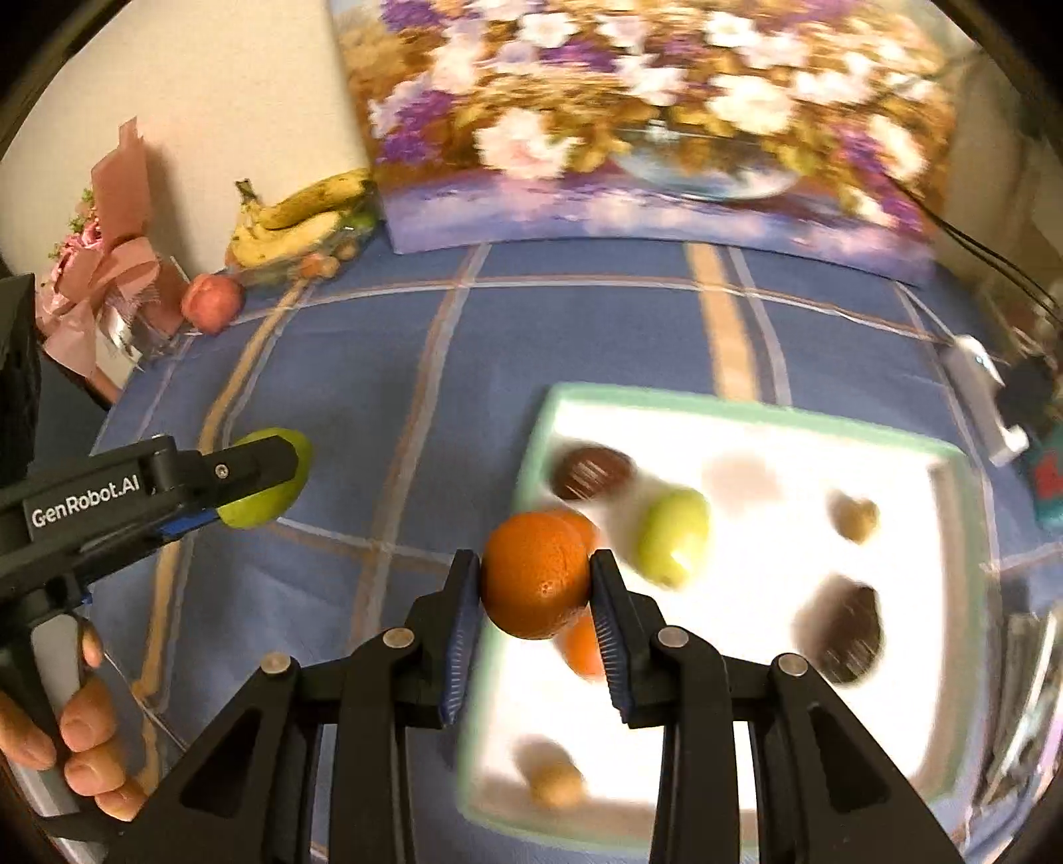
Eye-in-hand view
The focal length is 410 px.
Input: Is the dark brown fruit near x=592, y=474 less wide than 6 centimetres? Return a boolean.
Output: true
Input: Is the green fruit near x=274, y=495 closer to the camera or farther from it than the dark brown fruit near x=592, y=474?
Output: closer
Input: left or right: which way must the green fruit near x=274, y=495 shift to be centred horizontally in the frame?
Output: right
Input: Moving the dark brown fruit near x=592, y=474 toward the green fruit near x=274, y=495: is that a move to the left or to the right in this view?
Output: left
